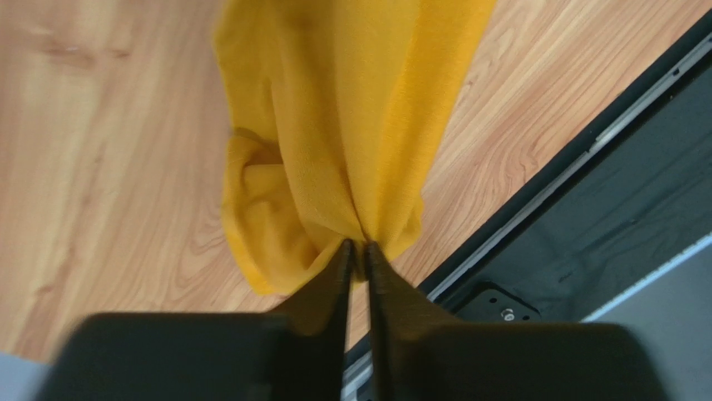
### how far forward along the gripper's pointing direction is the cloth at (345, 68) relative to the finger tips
3.6 cm.

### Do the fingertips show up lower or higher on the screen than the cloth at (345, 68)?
Lower.

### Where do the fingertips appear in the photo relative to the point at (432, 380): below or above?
Above.

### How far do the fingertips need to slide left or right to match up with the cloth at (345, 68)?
0.5 cm left.

